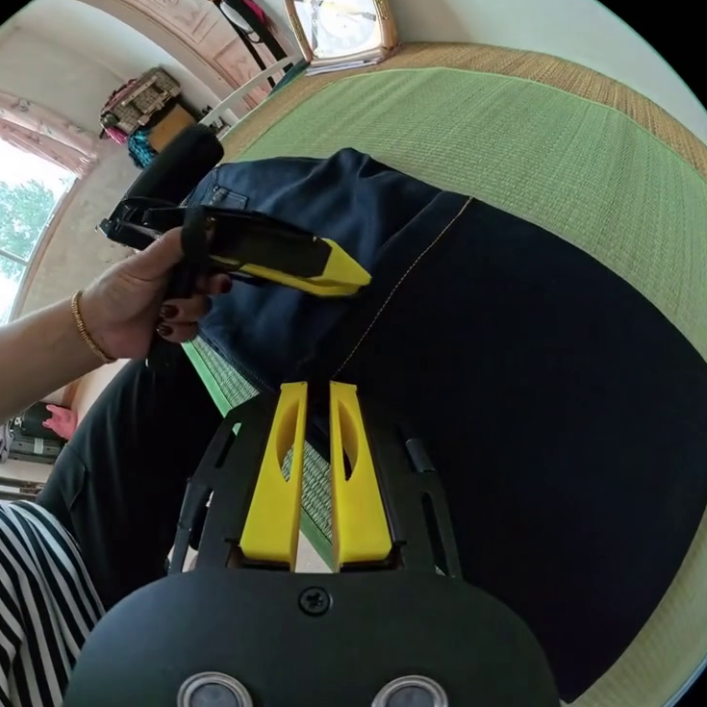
| farther from viewpoint the spot at pixel (262, 506) vs the spot at pixel (505, 396) | The spot at pixel (505, 396) |
| farther from lens, the spot at pixel (502, 490) or the spot at pixel (251, 379) | The spot at pixel (251, 379) |
| the spot at pixel (171, 295) camera distance | 14.7 centimetres |
| the spot at pixel (237, 362) observed depth | 23.6 centimetres |
| the spot at pixel (308, 600) camera distance | 3.9 centimetres |
